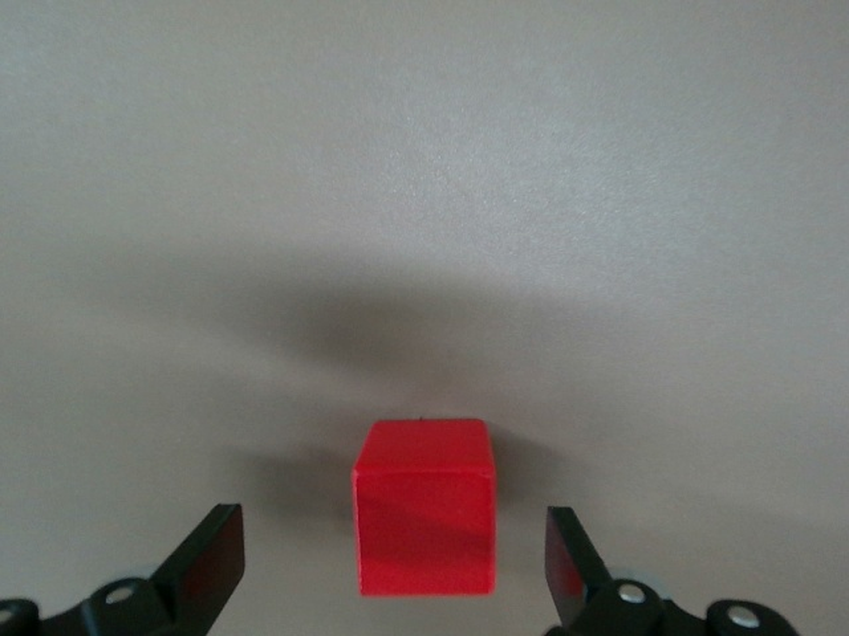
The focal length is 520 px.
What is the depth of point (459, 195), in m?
0.194
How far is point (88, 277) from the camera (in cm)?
20.5
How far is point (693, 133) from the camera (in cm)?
18.7
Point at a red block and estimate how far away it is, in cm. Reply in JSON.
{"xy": [422, 477], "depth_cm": 15.7}
